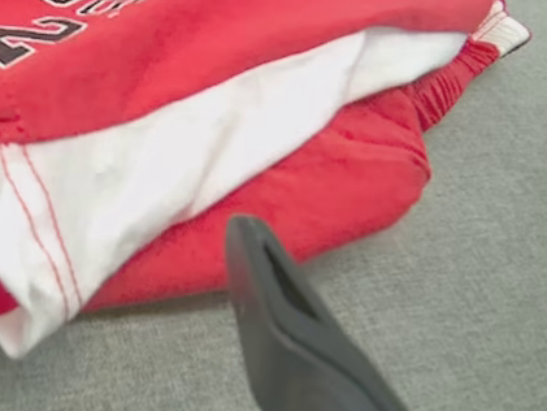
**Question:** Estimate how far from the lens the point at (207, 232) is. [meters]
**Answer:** around 0.151 m

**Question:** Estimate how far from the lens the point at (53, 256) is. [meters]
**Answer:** around 0.109 m

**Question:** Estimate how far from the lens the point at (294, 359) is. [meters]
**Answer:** around 0.083 m

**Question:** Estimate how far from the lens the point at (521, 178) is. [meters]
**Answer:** around 0.276 m

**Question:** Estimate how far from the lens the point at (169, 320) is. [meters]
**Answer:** around 0.150 m

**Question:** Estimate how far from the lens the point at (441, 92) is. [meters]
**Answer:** around 0.251 m

